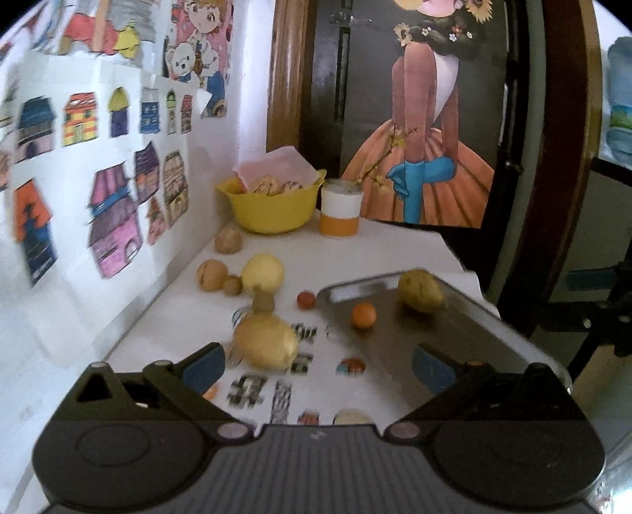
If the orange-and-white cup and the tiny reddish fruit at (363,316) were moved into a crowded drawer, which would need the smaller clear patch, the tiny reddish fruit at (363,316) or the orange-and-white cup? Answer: the tiny reddish fruit
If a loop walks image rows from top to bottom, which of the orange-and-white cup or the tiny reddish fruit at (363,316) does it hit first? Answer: the orange-and-white cup
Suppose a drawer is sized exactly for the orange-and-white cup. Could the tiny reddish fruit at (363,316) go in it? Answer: yes
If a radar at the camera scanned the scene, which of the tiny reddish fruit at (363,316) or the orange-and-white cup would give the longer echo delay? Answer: the orange-and-white cup
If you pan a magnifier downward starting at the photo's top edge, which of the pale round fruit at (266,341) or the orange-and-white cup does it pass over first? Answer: the orange-and-white cup
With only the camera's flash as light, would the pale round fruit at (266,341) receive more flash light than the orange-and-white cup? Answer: yes
